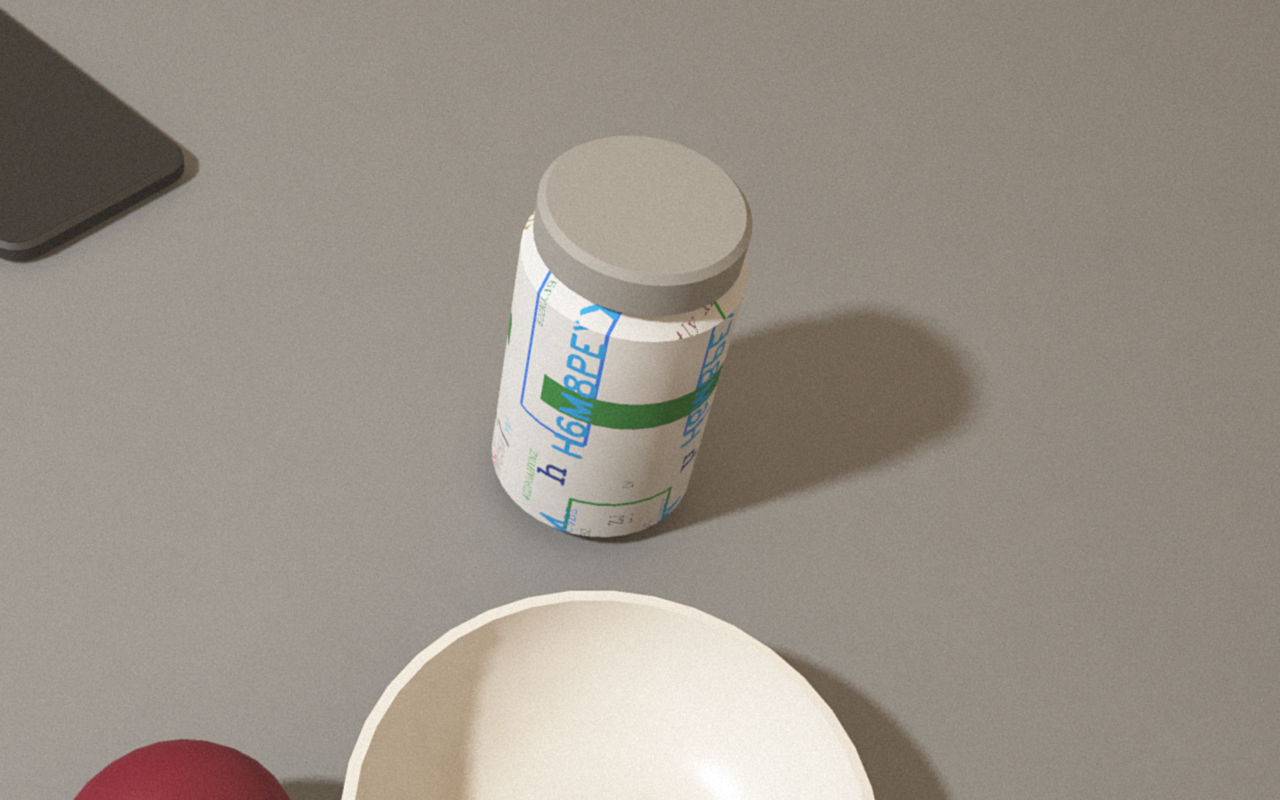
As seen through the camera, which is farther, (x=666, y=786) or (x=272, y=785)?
(x=666, y=786)

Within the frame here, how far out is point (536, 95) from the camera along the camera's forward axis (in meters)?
0.622

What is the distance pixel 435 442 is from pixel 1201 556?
0.811 ft

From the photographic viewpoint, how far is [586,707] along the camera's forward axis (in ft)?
1.430

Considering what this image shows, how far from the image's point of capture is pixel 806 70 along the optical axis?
2.163 feet

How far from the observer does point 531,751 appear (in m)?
0.431

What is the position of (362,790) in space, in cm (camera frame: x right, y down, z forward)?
(-6.6, 9.3, 38.6)

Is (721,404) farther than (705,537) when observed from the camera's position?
Yes

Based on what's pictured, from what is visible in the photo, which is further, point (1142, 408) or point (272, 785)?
point (1142, 408)

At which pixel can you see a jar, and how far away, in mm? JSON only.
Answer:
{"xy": [618, 332], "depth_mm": 417}

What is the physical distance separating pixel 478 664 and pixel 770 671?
0.076 m

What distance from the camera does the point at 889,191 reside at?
61.7 cm

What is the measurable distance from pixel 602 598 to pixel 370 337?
14.7cm

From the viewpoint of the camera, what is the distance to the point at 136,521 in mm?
467

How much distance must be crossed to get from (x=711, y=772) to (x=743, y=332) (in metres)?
0.174

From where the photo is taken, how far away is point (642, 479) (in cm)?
46.4

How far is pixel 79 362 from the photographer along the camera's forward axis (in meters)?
0.501

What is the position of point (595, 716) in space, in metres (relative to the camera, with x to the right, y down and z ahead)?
(-0.012, 0.085, 0.436)
